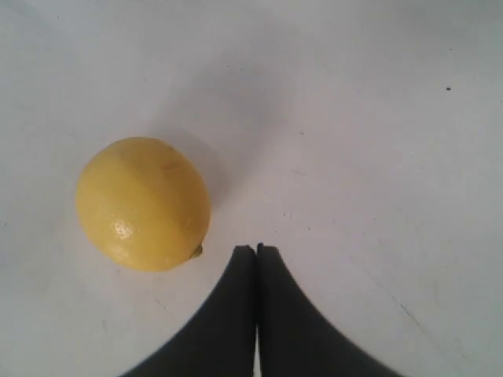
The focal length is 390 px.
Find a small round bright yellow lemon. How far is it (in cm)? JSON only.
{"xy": [142, 202], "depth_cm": 16.1}
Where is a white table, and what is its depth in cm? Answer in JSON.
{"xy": [377, 118], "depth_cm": 25.5}
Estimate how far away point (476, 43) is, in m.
0.288
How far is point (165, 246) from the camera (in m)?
0.165
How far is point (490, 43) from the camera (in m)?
0.289
